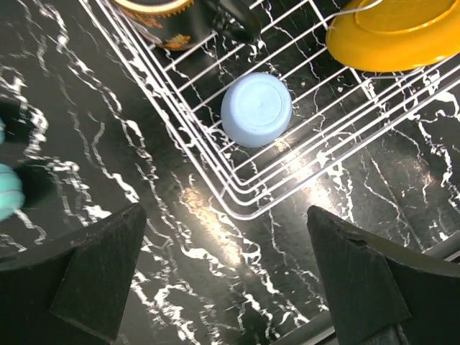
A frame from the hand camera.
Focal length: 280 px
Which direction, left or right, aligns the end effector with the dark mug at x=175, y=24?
left
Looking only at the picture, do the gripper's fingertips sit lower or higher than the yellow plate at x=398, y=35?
lower
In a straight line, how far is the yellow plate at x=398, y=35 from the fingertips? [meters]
roughly 0.242 m
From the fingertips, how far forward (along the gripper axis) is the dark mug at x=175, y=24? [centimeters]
roughly 18.7 cm
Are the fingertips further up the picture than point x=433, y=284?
yes
